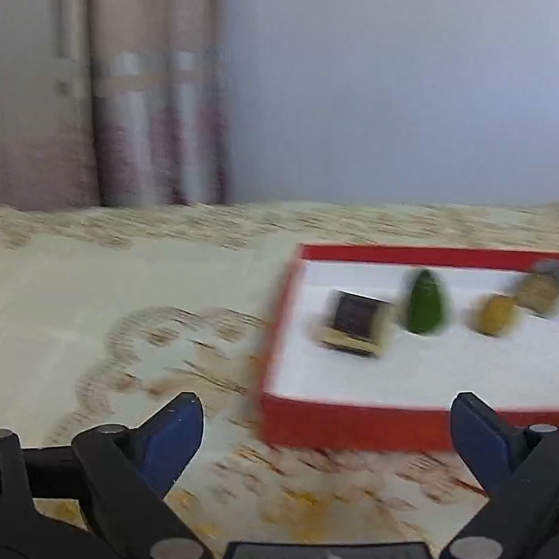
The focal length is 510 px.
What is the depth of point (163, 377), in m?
0.298
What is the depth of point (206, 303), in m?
0.376
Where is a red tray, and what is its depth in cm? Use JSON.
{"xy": [352, 420], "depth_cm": 23.4}
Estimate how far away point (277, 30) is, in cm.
111.7
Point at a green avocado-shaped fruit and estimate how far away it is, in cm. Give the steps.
Location: (425, 315)
Endpoints: (422, 333), (431, 271)
Size in pixels = sqrt((431 - 422)**2 + (333 - 271)**2) = 63 px
Physical size ~ 4.2 cm
Distance = focal length * physical size / size in pixels = 510 * 4.2 / 63 = 34.0 cm
